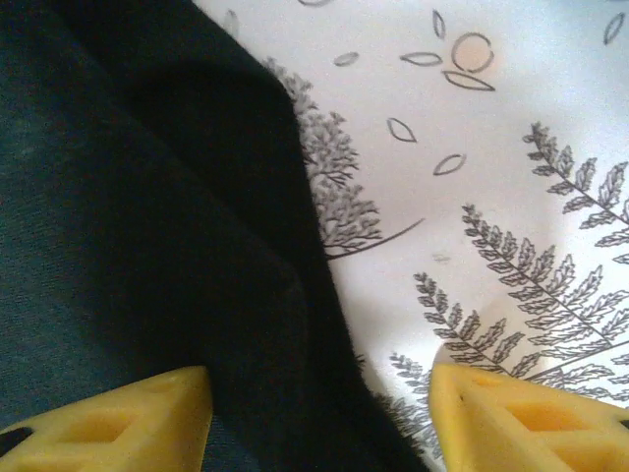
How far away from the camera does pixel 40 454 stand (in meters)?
0.057

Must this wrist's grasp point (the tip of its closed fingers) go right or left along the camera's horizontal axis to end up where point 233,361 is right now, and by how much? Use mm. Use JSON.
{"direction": "left", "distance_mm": 21}

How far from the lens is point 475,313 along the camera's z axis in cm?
8.6

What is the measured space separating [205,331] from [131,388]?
1.9 cm

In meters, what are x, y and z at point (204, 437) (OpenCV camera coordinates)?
(-0.026, 0.047, 0.088)

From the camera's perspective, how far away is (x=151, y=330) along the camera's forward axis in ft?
0.295

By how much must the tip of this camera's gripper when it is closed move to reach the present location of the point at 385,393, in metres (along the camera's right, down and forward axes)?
(0.016, 0.004, 0.002)

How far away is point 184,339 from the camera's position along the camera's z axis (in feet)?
0.297

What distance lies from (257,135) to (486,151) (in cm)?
4.8

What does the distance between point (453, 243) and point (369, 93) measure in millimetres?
37

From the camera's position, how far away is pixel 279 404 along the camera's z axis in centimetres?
8.9

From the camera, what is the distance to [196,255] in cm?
8.6

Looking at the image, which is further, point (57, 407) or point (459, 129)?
point (57, 407)

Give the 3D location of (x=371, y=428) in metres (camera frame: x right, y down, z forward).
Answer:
(0.013, 0.048, 0.096)

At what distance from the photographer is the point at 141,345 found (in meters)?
0.091

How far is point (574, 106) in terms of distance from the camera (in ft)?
0.241

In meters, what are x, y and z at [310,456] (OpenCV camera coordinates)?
(-0.002, 0.053, 0.092)

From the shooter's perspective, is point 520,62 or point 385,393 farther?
point 385,393

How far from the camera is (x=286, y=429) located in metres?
0.090

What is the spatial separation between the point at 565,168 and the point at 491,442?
0.054m

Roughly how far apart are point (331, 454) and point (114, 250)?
7.0 centimetres

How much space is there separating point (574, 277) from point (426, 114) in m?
0.047

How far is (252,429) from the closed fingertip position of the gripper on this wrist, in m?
0.020
